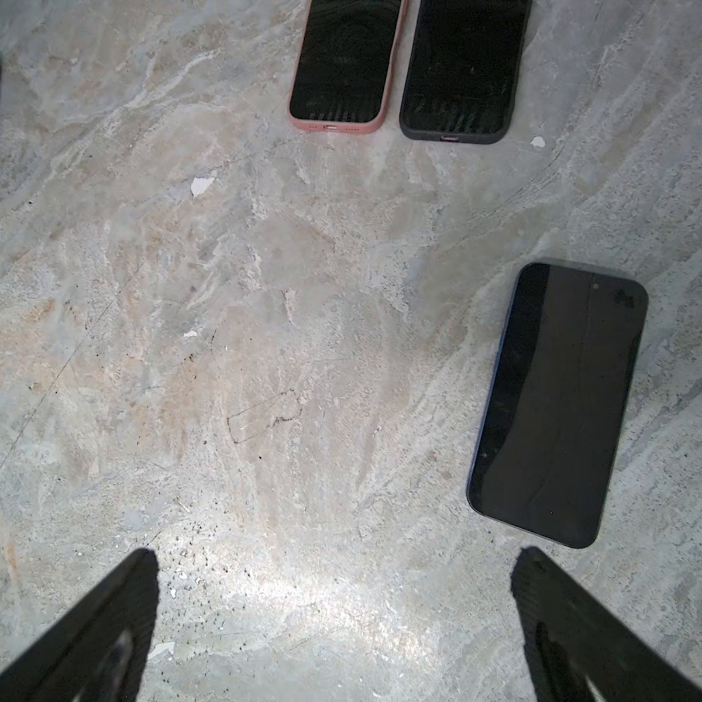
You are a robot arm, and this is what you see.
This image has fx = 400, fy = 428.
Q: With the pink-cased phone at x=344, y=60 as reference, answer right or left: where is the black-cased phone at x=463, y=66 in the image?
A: right
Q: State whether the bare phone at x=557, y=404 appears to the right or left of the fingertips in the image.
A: right
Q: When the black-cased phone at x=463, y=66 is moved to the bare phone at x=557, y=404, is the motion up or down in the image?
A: down
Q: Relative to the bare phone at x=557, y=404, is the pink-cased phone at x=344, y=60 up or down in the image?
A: up
